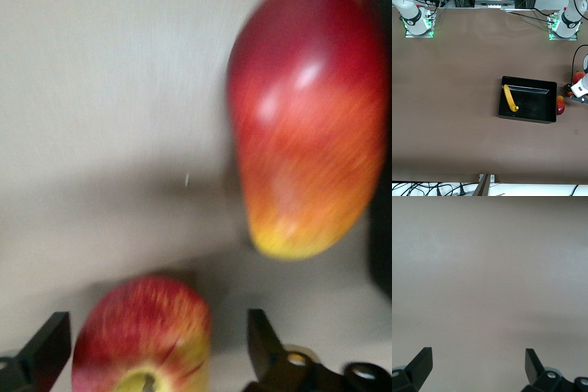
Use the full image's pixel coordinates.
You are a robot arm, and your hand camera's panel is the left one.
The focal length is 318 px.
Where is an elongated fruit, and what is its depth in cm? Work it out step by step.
Location: (308, 123)
Edges: (232, 130), (387, 130)
Apparent size = 387 - 232 = 155 px
Actual size: about 6.2 cm
Depth = focal length * actual size / apparent size = 318 * 6.2 / 155 = 12.7 cm
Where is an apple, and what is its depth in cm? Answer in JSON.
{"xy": [141, 335], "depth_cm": 13.8}
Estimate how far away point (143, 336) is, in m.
0.14
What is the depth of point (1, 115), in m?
0.17
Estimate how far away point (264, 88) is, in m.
0.12
